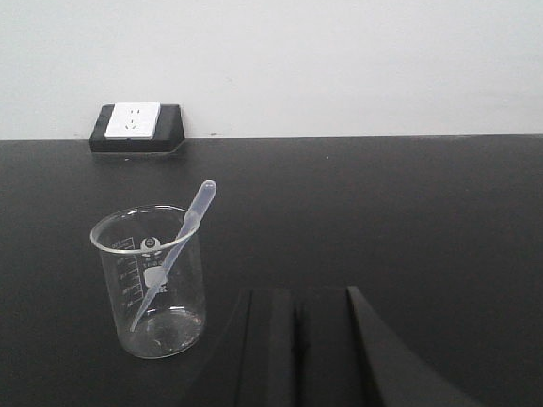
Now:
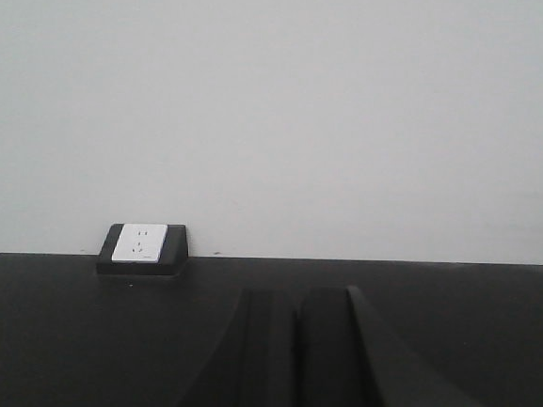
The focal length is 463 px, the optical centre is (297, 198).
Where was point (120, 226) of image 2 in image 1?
[112, 106]
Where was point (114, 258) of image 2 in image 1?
[107, 135]
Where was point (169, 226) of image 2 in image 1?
[162, 104]
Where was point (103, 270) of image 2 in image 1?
[97, 148]
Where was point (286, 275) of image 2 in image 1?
[284, 149]
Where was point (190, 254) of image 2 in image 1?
[186, 135]
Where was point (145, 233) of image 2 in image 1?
[137, 111]
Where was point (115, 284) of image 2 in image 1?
[110, 159]
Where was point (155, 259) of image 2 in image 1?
[150, 135]
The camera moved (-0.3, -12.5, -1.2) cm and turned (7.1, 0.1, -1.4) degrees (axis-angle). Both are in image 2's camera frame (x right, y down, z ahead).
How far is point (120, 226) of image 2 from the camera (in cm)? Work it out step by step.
Same point in image 1: (112, 106)
Lens distortion: small
Corrected for the turn = (112, 106) rotated by (-7.1, -0.1, 1.4) degrees = (116, 160)
Disparity in y = 160 - 226 = -66 px
Pixels from centre = 160 - 198 = -38 px
Depth = (focal length · move down - pixels from centre · move ahead) / disparity = (463 · (-12.5) - (-38) · (-1.2)) / (-66) = (-5787.5 - 45.6) / (-66) = -5833.1 / (-66) = 88.4 cm
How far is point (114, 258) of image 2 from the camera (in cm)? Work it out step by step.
Same point in image 1: (107, 135)
Lens distortion: small
Corrected for the turn = (107, 135) rotated by (-7.1, -0.1, 1.4) degrees = (109, 188)
Disparity in y = 188 - 258 = -70 px
Pixels from centre = 188 - 198 = -10 px
Depth = (focal length · move down - pixels from centre · move ahead) / disparity = (463 · (-12.5) - (-10) · (-1.2)) / (-70) = (-5787.5 - 12) / (-70) = -5799.5 / (-70) = 82.8 cm
